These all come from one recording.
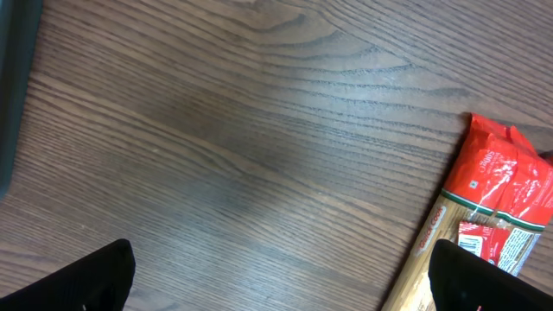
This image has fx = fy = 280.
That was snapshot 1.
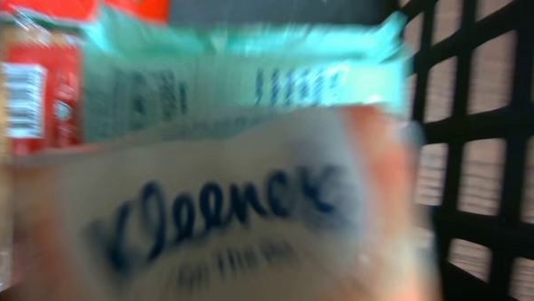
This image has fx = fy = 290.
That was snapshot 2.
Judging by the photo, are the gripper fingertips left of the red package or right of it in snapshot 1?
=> left
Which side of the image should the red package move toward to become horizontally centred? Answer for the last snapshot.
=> right
